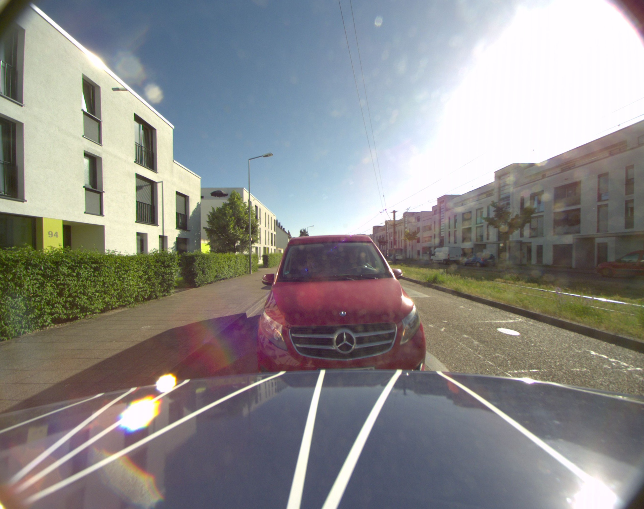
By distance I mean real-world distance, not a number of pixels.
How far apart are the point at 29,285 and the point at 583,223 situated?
1392 inches

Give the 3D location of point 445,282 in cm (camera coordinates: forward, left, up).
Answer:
(936, -507, -107)

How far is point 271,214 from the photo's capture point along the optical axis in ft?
134

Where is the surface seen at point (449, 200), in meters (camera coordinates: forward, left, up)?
(44.93, -25.05, 11.17)

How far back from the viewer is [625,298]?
26.0 feet

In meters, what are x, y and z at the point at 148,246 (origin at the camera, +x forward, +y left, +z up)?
(11.65, 8.98, 0.55)

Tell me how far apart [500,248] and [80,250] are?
137 ft

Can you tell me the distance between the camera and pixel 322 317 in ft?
7.47

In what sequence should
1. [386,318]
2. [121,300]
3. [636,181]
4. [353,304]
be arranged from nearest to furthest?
[386,318] < [353,304] < [121,300] < [636,181]

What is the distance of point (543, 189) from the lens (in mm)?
25696

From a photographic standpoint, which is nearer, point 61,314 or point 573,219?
point 61,314

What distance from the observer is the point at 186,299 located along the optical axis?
7.88 meters

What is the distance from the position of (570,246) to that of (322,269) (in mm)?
30534

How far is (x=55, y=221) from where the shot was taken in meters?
7.53

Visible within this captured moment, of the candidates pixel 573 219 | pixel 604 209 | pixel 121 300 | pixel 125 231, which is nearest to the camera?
pixel 121 300

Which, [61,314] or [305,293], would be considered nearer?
[305,293]

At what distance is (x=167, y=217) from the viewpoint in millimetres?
13005

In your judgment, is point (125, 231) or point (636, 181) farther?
point (636, 181)

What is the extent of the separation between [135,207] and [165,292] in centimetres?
627

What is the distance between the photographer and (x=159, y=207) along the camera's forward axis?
12.4m

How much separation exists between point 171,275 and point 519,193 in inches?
1487

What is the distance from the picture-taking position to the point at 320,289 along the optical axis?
2.94m

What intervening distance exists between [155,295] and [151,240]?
6.42 m
